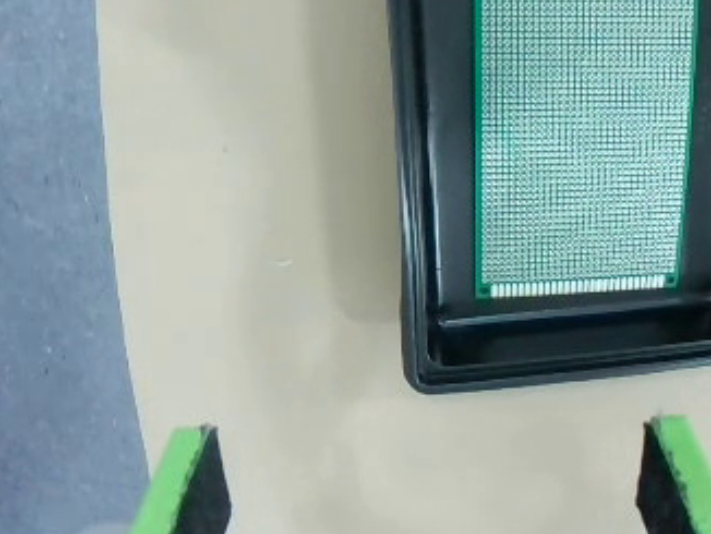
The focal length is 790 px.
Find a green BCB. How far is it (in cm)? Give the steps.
Position in the image: (585, 134)
Edge pixels: (476, 136), (692, 136)
Apparent size = 692 - 476 = 216 px
True size: about 8.0 cm
Depth = focal length * true size / apparent size = 790 * 8.0 / 216 = 29.3 cm
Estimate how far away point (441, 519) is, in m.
0.333
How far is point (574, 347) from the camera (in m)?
0.281
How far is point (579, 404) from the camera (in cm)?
31.5
